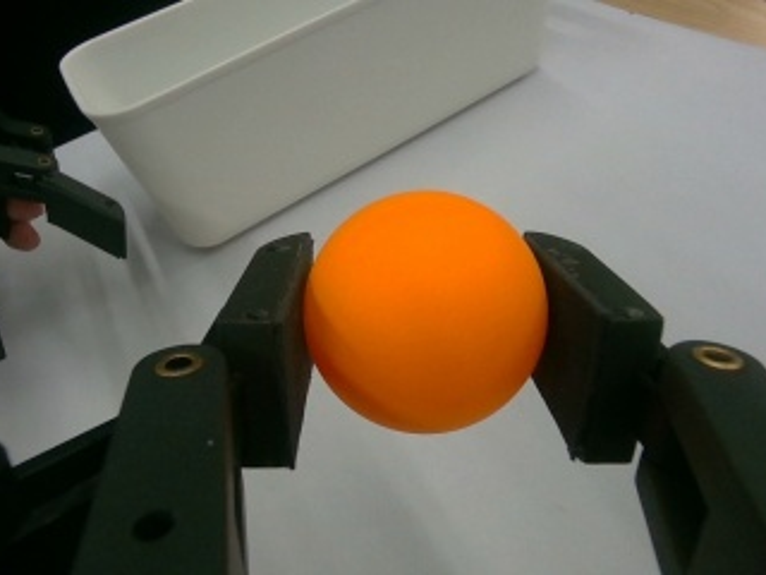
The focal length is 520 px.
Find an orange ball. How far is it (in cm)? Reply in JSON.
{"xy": [427, 307], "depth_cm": 7.8}
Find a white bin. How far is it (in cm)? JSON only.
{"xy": [245, 97], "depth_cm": 24.7}
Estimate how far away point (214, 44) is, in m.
0.313
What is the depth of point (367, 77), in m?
0.279
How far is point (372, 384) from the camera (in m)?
0.083
